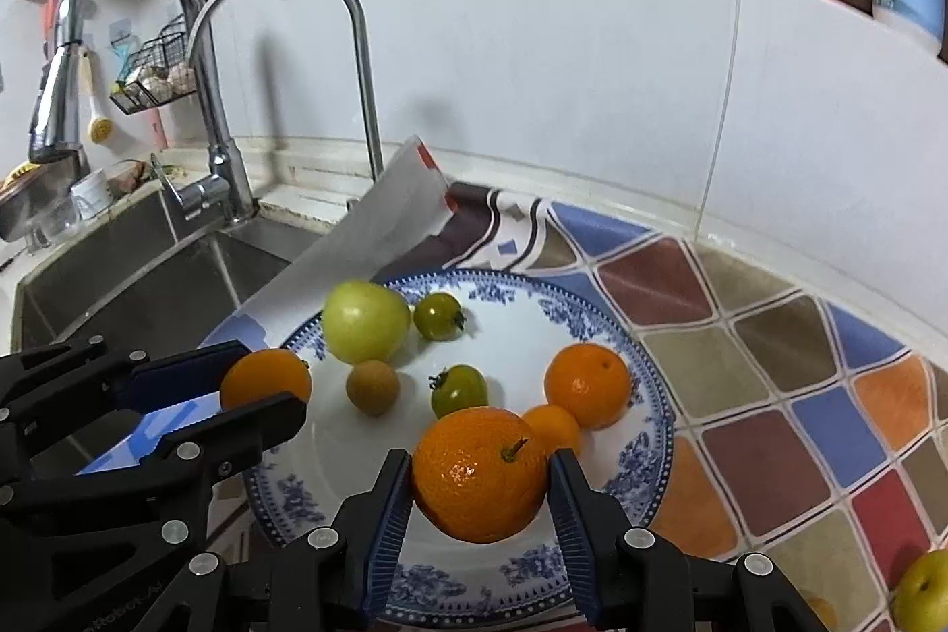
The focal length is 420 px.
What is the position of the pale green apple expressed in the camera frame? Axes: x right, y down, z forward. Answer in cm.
-5.9, -1.4, 20.8
